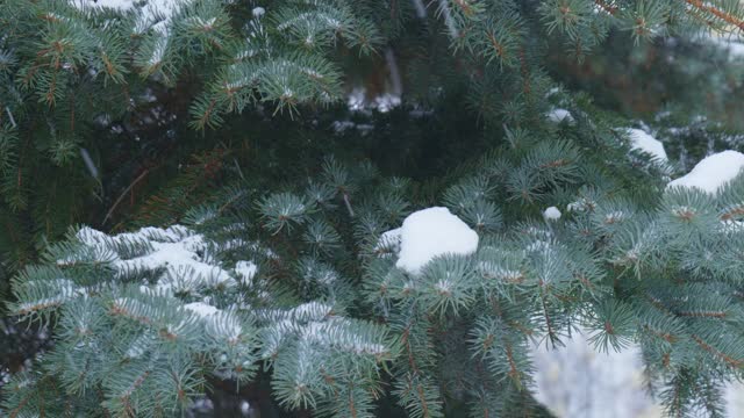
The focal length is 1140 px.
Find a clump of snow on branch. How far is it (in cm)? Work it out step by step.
Location: (165, 258)
Edges: (77, 237), (251, 276)
Size in the image = √((251 − 77)² + (276 − 237)²) = 178 px
Real size ≈ 20.6 cm
Distance = focal length × real size / size in the image = 1140 × 20.6 / 178 = 131.9 cm
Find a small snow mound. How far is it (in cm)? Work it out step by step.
Location: (433, 238)
Edges: (400, 247), (469, 226)
Size in the image = √((469 − 400)² + (247 − 226)²) = 72 px
Real size ≈ 8.0 cm
Distance = focal length × real size / size in the image = 1140 × 8.0 / 72 = 126.7 cm
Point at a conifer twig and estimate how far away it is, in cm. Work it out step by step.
Location: (124, 194)
Edges: (101, 223), (147, 168)
Size in the image = √((147 − 101)² + (223 − 168)²) = 72 px
Real size ≈ 10.3 cm
Distance = focal length × real size / size in the image = 1140 × 10.3 / 72 = 163.1 cm
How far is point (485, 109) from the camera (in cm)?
160.8
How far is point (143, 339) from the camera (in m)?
1.18
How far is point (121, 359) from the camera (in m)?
1.18
